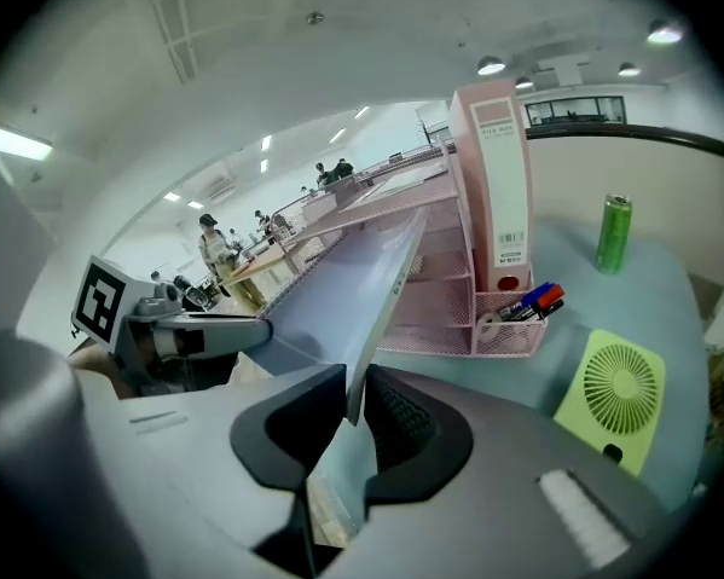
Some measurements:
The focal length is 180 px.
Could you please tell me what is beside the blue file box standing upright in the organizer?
The upright file box is pink, not blue.
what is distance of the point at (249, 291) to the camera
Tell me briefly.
About 219.2 centimeters from the camera.
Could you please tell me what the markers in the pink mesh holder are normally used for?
Writing or drawing
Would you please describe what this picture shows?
A gripper holds a thin folder or sheet-like item beside a pink mesh desk organizer with a pink file box, markers, a can and a small fan on a table, with people in the room behind.
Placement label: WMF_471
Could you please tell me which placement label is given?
WMF_471
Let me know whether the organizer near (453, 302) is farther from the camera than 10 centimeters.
yep
